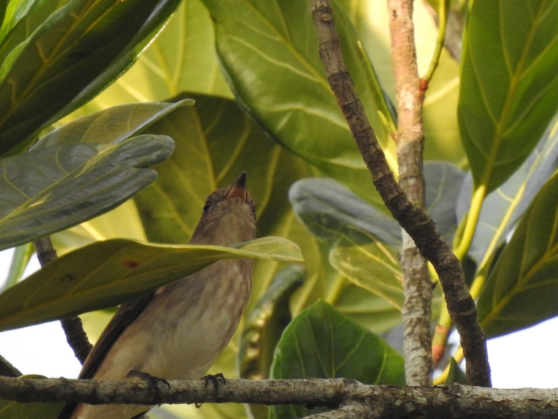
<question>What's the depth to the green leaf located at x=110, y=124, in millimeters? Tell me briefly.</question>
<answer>Roughly 425 millimetres.</answer>
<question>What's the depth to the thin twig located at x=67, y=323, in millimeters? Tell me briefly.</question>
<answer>Roughly 469 millimetres.</answer>
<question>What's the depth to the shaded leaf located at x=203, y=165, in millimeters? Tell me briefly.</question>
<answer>Roughly 521 millimetres.</answer>
